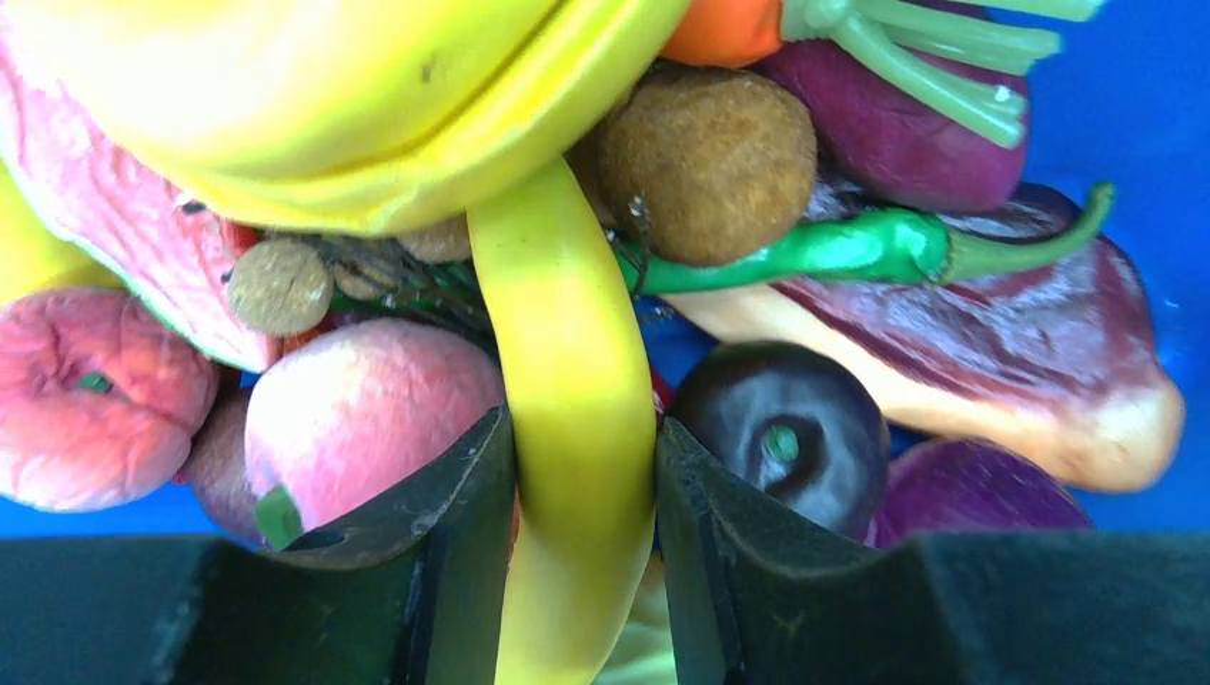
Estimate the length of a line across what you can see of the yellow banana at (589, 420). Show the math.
Actual size: about 2.9 cm
Opposite edges: (516, 425), (654, 416)
Size in the image = sqrt((654 - 516)^2 + (425 - 416)^2) = 138 px
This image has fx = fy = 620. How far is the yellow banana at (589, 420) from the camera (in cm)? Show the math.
Depth = focal length * actual size / size in the image = 620 * 2.9 / 138 = 13.0 cm
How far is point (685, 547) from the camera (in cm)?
8.5
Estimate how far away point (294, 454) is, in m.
0.140
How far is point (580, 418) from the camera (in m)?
0.123
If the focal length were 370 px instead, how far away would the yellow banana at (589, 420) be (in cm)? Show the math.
Depth = focal length * actual size / size in the image = 370 * 2.9 / 138 = 7.8 cm
